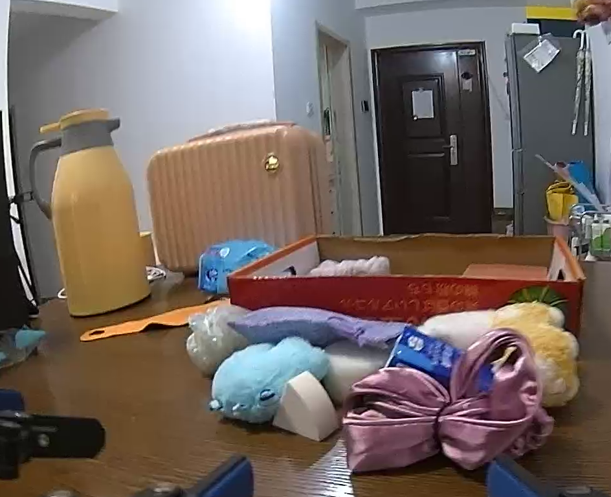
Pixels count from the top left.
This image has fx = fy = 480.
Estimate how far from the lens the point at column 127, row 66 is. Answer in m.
The camera is 3.413 m from the point at column 127, row 66.
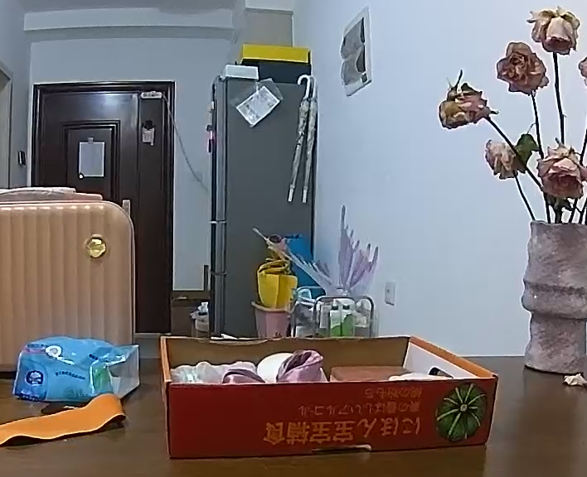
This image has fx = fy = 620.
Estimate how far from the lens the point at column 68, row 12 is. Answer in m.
The camera is 4.613 m from the point at column 68, row 12.
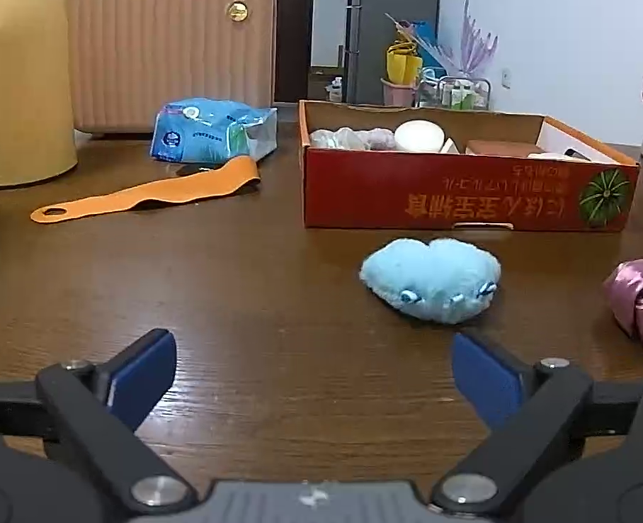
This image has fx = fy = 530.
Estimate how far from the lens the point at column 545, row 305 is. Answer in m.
The camera is 0.351 m from the point at column 545, row 305.
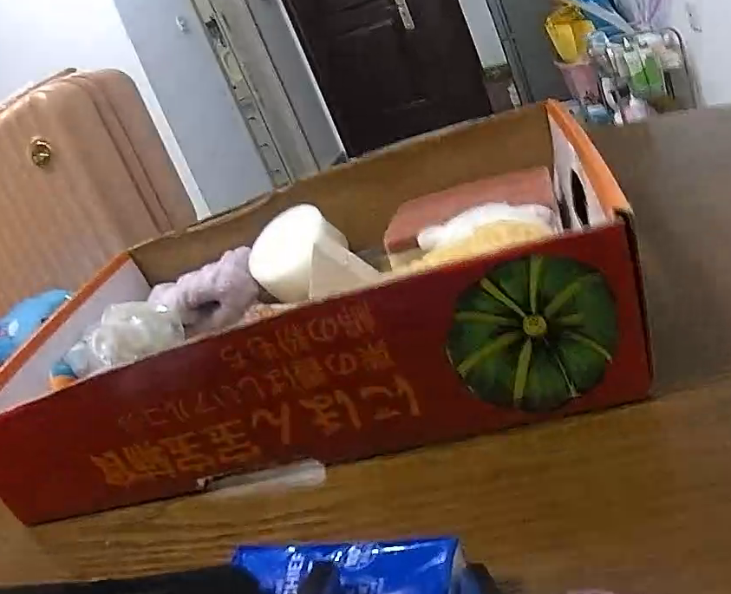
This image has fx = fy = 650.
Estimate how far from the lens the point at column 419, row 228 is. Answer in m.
The camera is 0.365 m from the point at column 419, row 228.
